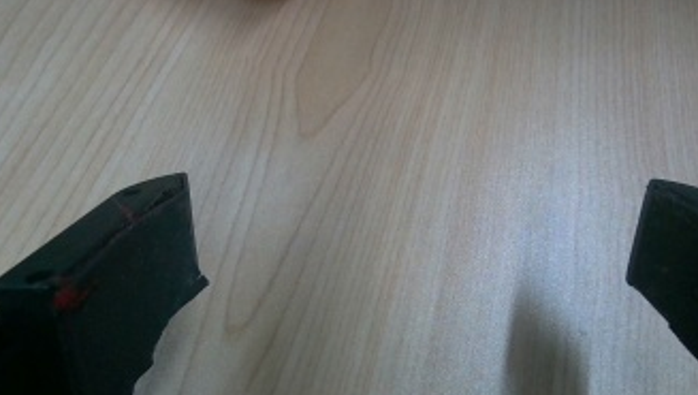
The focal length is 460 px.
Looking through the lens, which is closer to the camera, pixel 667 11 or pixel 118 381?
pixel 118 381

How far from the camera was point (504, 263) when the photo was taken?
122mm

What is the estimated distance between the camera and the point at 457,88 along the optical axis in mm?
148

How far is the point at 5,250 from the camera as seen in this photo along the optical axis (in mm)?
128

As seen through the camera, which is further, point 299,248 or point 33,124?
point 33,124

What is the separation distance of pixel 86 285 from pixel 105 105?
0.104 meters

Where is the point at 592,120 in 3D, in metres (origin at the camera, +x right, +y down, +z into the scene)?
(0.077, -0.024, 0.141)

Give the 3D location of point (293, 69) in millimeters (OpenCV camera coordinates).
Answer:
(-18, -43, 154)

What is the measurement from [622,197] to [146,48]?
160mm

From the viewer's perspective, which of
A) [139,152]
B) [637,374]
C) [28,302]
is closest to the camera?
[28,302]

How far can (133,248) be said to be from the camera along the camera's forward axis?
2.84 inches

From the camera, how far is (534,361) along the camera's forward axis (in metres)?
0.111

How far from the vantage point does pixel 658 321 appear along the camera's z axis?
11.4cm

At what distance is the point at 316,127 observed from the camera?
0.143 m

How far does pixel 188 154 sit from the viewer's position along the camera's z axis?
0.140 metres

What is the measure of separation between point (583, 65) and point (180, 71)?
0.444ft

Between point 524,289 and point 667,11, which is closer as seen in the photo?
point 524,289

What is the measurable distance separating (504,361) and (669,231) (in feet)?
0.165

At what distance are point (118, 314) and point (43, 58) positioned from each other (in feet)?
0.428

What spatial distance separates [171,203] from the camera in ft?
0.267

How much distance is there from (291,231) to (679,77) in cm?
13.7

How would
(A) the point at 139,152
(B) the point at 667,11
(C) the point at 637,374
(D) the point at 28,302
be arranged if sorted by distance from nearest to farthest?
(D) the point at 28,302, (C) the point at 637,374, (A) the point at 139,152, (B) the point at 667,11

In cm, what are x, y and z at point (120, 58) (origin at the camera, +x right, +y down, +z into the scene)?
(-7.7, -4.7, 15.8)
